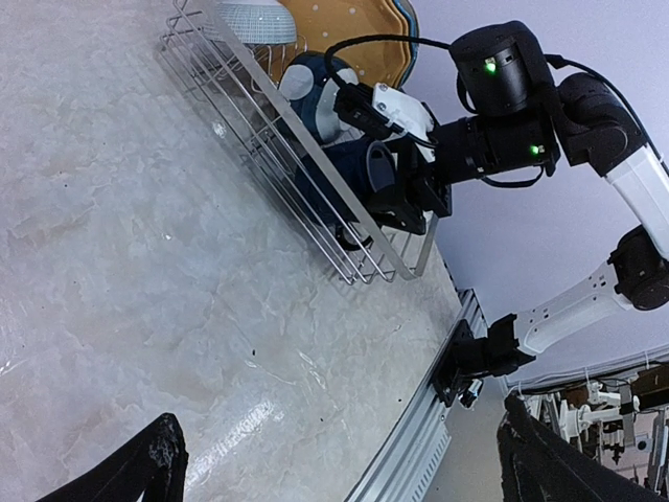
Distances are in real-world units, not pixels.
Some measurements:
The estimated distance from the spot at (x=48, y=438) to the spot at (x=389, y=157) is 38.0 cm.
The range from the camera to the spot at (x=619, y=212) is 57.3 cm.
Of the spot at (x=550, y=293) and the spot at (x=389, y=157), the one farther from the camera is the spot at (x=550, y=293).
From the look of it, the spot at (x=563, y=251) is 66.1 cm from the camera.
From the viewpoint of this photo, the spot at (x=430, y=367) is 56.9 cm away.
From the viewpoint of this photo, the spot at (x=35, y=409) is 17.8 cm away.
